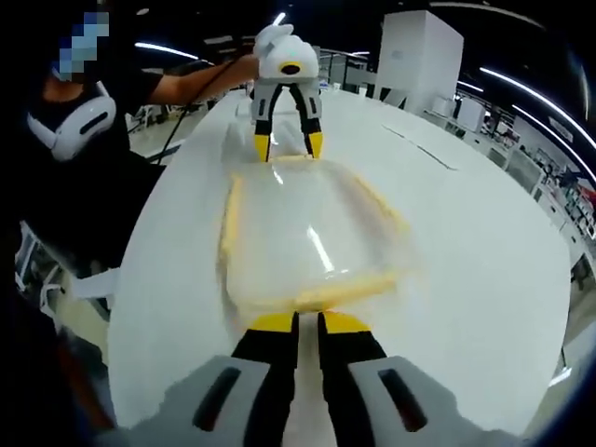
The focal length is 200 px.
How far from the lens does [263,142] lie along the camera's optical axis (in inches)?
9.64

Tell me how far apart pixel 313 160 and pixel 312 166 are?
1.3 cm

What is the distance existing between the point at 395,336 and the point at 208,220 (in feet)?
0.65

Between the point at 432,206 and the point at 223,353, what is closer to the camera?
the point at 223,353

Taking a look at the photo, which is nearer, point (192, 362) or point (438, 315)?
point (192, 362)

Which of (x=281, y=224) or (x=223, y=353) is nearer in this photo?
(x=223, y=353)

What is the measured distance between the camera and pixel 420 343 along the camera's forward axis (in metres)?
0.11

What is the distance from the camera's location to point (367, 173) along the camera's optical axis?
277mm

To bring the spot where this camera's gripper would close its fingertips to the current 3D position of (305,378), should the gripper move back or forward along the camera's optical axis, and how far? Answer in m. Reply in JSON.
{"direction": "back", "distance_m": 0.035}

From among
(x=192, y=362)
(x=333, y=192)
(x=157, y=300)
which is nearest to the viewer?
(x=192, y=362)

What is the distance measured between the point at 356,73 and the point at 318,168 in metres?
6.46

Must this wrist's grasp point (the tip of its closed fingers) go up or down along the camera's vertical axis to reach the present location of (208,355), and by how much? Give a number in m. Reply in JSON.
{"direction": "down", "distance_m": 0.028}

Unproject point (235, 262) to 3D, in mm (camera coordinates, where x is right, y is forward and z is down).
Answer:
(-59, 148, 28)

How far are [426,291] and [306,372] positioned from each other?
0.12 m

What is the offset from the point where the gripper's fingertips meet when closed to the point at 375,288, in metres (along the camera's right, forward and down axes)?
(0.040, 0.013, -0.008)

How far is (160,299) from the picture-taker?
11.6 cm

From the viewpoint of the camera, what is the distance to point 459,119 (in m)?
1.61

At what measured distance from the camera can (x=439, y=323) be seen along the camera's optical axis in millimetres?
117

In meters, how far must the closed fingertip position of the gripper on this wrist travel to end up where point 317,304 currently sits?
0.006

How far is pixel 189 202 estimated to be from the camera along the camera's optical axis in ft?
0.67

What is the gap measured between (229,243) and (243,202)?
58 mm

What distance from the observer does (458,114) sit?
1591 mm

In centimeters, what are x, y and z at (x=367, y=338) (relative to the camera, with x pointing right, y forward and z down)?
(2.7, 7.6, 5.1)

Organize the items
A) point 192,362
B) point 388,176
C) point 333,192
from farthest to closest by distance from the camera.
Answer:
point 388,176, point 333,192, point 192,362

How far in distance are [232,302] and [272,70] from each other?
0.25 meters

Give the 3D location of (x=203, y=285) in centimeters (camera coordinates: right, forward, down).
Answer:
(-8.2, 13.2, 4.5)

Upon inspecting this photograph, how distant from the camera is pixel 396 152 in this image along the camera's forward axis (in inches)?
14.58
